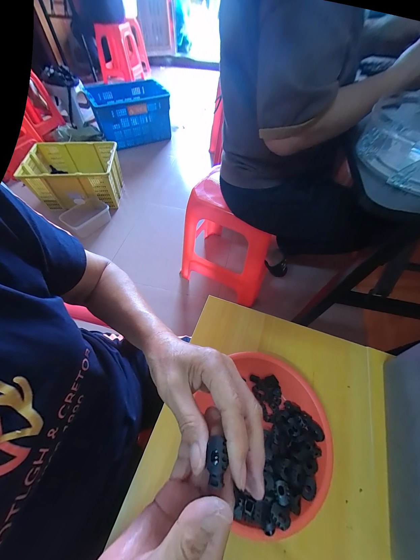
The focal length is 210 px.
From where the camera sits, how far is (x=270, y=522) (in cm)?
23.3

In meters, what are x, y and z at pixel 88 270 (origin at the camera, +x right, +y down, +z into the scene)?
(-0.185, -0.014, 0.317)

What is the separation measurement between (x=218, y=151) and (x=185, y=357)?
1680mm

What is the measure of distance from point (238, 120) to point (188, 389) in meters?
0.503

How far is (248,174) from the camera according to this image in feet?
1.666

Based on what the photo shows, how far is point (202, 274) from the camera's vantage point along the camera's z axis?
3.128 ft

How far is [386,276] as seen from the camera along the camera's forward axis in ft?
1.504

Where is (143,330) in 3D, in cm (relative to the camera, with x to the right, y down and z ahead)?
(-8.1, 6.2, 25.6)

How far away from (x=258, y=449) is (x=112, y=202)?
1.420 m

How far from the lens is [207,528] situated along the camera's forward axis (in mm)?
129

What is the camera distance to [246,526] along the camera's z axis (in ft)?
0.777

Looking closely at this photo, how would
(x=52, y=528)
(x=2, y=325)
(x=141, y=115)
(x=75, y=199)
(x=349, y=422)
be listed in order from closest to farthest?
(x=2, y=325) → (x=349, y=422) → (x=52, y=528) → (x=75, y=199) → (x=141, y=115)

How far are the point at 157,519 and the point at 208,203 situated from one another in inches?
27.31

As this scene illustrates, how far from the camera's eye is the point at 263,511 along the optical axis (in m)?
0.240

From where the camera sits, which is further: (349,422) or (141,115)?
(141,115)

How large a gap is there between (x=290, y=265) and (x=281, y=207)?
2.012ft

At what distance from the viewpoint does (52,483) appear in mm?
420

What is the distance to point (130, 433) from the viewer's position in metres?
0.340

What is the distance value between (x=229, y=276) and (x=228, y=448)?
2.455 ft

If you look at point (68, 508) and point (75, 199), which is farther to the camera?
point (75, 199)

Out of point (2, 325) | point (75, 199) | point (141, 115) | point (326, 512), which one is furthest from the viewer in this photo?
point (141, 115)

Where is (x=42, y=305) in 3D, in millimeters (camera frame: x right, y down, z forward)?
(-159, 24, 198)

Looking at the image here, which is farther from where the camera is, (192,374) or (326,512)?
(326,512)
